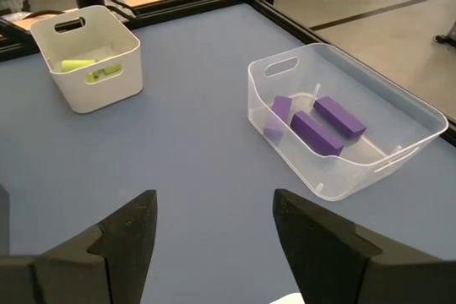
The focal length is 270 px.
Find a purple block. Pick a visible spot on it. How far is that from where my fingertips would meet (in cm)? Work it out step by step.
Where the fingertips would meet: pixel (214, 200), depth ≈ 10.9 cm
Purple block: pixel (324, 143), depth ≈ 34.0 cm
Forward = object depth - fingertip depth = 34.0 - 10.9 = 23.1 cm
Right of the fingertips ≈ 16.1 cm
Down from the fingertips ≈ -3.2 cm
Straight-line distance = √(forward² + right² + down²) = √(23.1² + 16.1² + (-3.2)²) = 28.3 cm
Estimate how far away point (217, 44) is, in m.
0.55
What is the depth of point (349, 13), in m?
2.37
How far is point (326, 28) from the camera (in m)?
2.23
